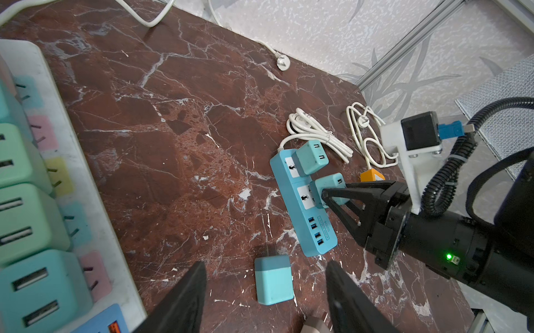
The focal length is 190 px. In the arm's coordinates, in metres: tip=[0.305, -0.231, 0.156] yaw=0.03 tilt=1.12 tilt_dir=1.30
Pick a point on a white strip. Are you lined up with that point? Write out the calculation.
White strip: at (93, 196)
Going straight down, the gripper lands at: (195, 282)
Gap right in the picture ≈ -0.106 m
Gap up in the picture ≈ 0.059 m
Picture right, in the arm's axes = (cos(yaw), sin(yaw)) = (cos(0.03), sin(0.03)) = (1.000, 0.030)
Picture up, in the arm's axes = (-sin(yaw), cos(yaw)) = (-0.030, 1.000)
Move = gap right × picture right + gap up × picture up = -0.106 × (1.000, 0.030) + 0.059 × (-0.030, 1.000) = (-0.108, 0.056) m
Target = tip + move = (0.305, -0.231) + (-0.108, 0.056) = (0.197, -0.175) m
Distance to move = √((-0.108)² + 0.056²) = 0.122 m
Lined up (within 0.02 m)? 0.122 ≥ 0.02, so no
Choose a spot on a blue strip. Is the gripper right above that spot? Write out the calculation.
Blue strip: at (303, 227)
Going straight down, the gripper lands at: (195, 282)
Gap right in the picture ≈ 0.140 m
Gap up in the picture ≈ 0.068 m
Picture right, in the arm's axes = (cos(yaw), sin(yaw)) = (cos(0.03), sin(0.03)) = (1.000, 0.030)
Picture up, in the arm's axes = (-sin(yaw), cos(yaw)) = (-0.030, 1.000)
Move = gap right × picture right + gap up × picture up = 0.140 × (1.000, 0.030) + 0.068 × (-0.030, 1.000) = (0.138, 0.072) m
Target = tip + move = (0.305, -0.231) + (0.138, 0.072) = (0.443, -0.159) m
Distance to move = √(0.138² + 0.072²) = 0.156 m
Lined up (within 0.02 m)? 0.156 ≥ 0.02, so no
